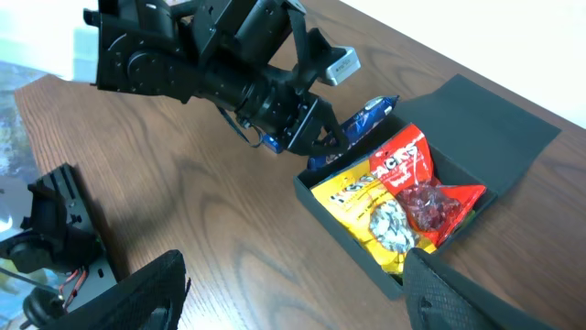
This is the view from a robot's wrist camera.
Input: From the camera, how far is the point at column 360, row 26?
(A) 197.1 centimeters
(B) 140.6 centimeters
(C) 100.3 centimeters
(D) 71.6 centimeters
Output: D
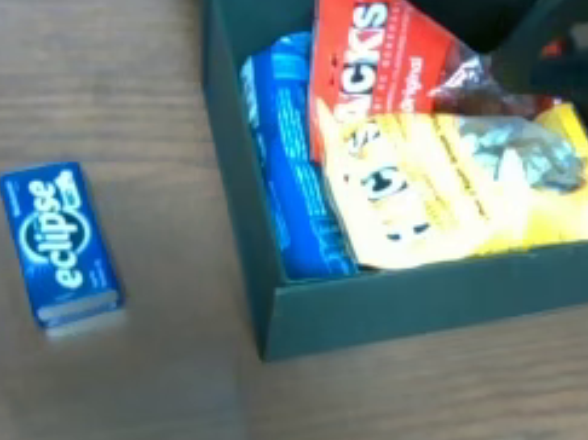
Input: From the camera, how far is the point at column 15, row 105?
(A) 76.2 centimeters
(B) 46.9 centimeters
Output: B
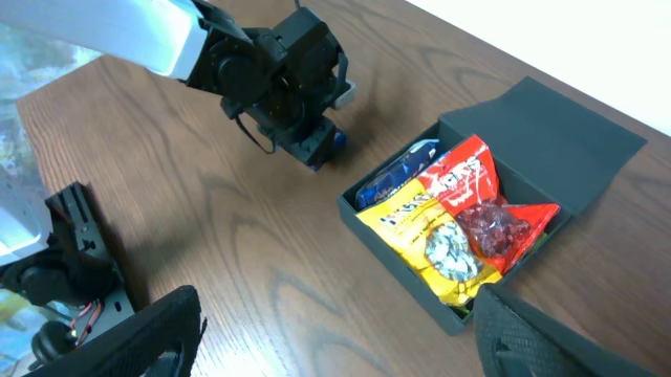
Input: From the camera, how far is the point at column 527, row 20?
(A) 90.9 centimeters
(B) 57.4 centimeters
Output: B
